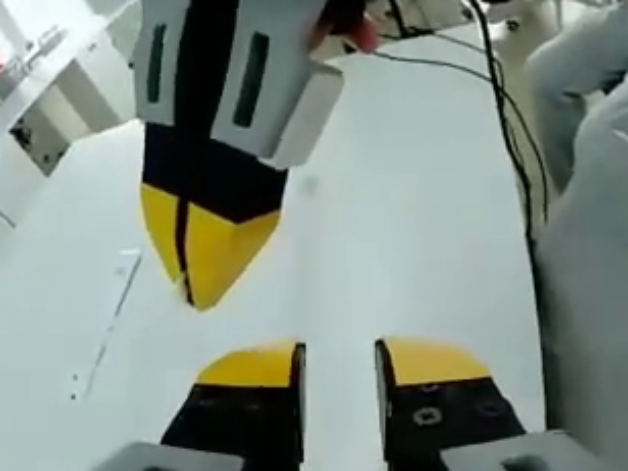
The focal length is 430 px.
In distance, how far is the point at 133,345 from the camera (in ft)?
1.845

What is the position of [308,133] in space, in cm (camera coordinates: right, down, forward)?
(-0.2, -3.0, 12.5)

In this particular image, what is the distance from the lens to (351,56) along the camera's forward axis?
0.788m

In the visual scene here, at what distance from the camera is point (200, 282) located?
14.3 cm

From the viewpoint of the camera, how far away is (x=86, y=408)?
519 mm

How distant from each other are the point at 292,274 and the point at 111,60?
3.054 m

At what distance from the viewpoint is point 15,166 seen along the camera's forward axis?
2098mm

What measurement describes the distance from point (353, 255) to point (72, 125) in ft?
10.450

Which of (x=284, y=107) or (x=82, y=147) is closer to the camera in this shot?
(x=284, y=107)

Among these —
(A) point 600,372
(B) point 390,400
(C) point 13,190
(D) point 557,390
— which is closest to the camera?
(B) point 390,400

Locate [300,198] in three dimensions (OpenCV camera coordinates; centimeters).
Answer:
(-1.9, -5.1, 60.3)

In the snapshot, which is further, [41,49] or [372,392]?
[41,49]

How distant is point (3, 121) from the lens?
7.551 ft

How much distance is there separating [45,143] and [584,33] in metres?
3.706

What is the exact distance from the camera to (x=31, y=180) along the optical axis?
2.201 m

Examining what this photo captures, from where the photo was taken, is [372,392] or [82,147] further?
[82,147]

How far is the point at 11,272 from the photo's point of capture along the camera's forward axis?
0.858 m

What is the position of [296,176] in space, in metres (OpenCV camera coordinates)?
(-0.026, -0.087, 0.635)

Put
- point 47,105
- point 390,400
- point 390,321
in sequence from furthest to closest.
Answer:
1. point 47,105
2. point 390,321
3. point 390,400

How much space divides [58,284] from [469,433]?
0.851 m

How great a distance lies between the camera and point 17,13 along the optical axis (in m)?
4.010

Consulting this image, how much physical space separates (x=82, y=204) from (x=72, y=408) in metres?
0.512

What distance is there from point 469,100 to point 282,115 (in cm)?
54.0
